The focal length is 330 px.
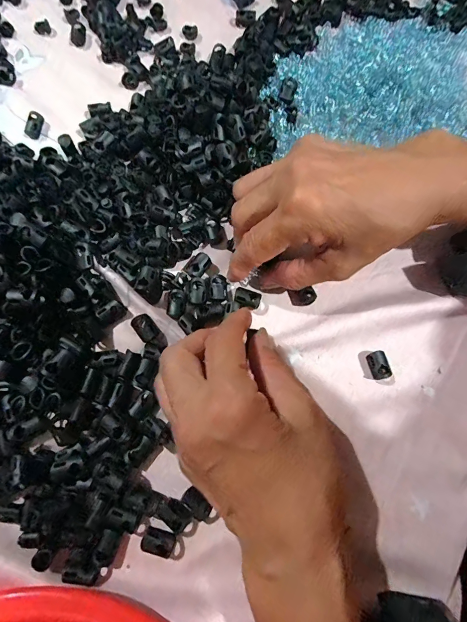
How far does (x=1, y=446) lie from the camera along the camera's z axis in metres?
0.208

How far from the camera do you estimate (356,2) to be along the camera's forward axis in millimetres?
334

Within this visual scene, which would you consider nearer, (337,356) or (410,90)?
(337,356)

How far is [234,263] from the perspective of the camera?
0.231 metres

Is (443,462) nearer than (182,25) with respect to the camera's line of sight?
Yes

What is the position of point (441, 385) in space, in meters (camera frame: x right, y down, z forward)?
(0.151, 0.055, 0.241)

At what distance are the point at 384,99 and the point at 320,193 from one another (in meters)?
0.177

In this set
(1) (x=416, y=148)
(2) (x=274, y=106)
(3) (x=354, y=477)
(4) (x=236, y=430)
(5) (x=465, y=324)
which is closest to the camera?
(4) (x=236, y=430)

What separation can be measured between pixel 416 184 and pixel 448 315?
0.113m

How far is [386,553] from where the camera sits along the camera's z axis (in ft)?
0.689

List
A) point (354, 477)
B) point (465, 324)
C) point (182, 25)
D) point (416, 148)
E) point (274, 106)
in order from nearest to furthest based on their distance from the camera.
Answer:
point (416, 148) → point (354, 477) → point (465, 324) → point (274, 106) → point (182, 25)

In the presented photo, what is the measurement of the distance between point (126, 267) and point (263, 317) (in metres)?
0.110

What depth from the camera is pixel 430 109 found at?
0.291 metres

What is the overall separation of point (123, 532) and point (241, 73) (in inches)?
14.46

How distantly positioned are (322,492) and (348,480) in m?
0.077

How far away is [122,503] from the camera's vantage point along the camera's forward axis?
210 mm

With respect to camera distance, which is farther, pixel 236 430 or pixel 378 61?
pixel 378 61

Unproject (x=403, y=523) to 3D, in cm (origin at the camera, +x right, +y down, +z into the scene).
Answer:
(11.1, 13.9, 21.6)

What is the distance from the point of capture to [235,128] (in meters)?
0.257

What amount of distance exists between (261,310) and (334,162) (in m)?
0.114

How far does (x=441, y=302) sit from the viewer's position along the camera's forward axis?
248 millimetres

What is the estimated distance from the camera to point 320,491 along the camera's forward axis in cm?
16.0

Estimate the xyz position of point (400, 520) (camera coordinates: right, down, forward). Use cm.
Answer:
(10.9, 13.7, 21.7)
